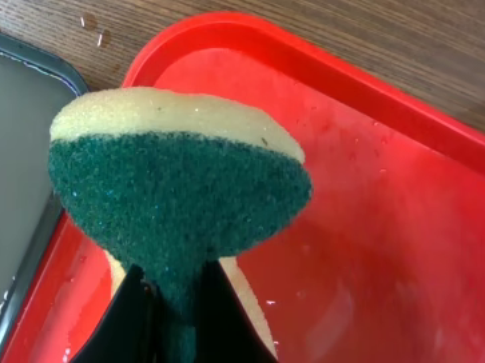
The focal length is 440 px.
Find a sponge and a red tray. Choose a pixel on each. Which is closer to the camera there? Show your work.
Sponge: at (182, 182), depth ~ 8.3 cm
Red tray: at (434, 264), depth ~ 23.1 cm
Depths: 8.3 < 23.1
Answer: sponge
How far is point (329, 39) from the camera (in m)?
0.220
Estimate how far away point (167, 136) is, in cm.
8.3
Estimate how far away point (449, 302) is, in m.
0.234
